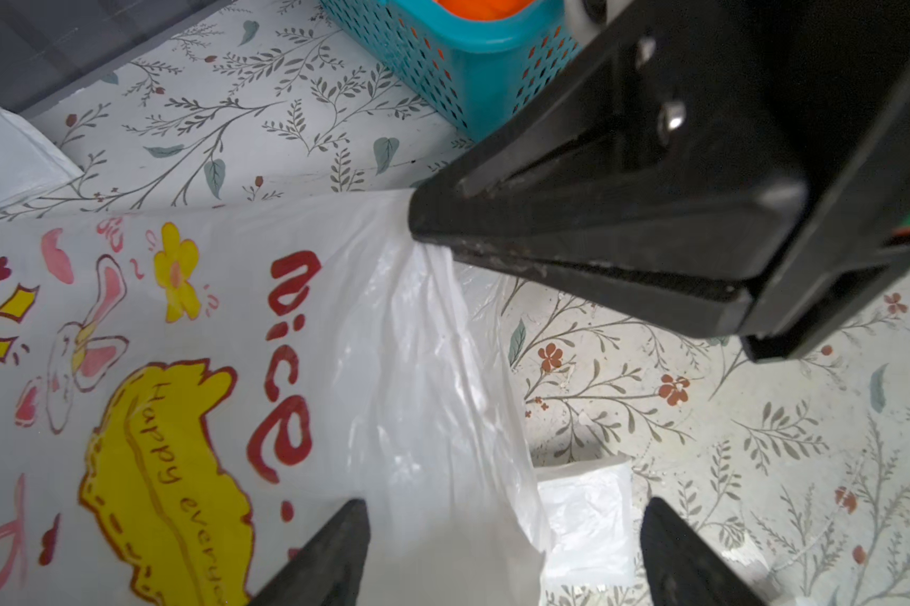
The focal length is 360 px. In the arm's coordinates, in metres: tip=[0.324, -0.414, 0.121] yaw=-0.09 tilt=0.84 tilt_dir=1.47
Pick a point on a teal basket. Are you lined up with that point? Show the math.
Teal basket: at (476, 69)
Spot straight below the gripper: (499, 488)
Offset right in the picture ≈ -0.013 m
Offset up in the picture ≈ 0.184 m
Picture right, in the arm's axes = (cos(yaw), sin(yaw)) = (cos(-0.09), sin(-0.09)) = (0.996, -0.090)
Picture up, in the arm's axes = (-sin(yaw), cos(yaw)) = (0.090, 0.996)
Move = offset right × picture right + offset up × picture up = -0.013 × (0.996, -0.090) + 0.184 × (0.090, 0.996) = (0.004, 0.184) m
New position = tip + move = (0.324, -0.414) + (0.004, 0.184) = (0.328, -0.230) m
Length of the move = √(0.004² + 0.184²) = 0.184 m
Lined up (within 0.02 m)? 0.184 ≥ 0.02, so no
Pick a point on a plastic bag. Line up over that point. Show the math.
Plastic bag: at (240, 370)
Spot straight below the gripper: (499, 488)
Offset right in the picture ≈ -0.086 m
Offset up in the picture ≈ 0.039 m
Picture right, in the arm's axes = (cos(yaw), sin(yaw)) = (cos(-0.09), sin(-0.09)) = (0.996, -0.090)
Picture up, in the arm's axes = (-sin(yaw), cos(yaw)) = (0.090, 0.996)
Move = offset right × picture right + offset up × picture up = -0.086 × (0.996, -0.090) + 0.039 × (0.090, 0.996) = (-0.082, 0.047) m
New position = tip + move = (0.324, -0.414) + (-0.082, 0.047) = (0.242, -0.367) m
Length of the move = √((-0.082)² + 0.047²) = 0.095 m
Lined up already (within 0.02 m)? 0.095 ≥ 0.02, so no
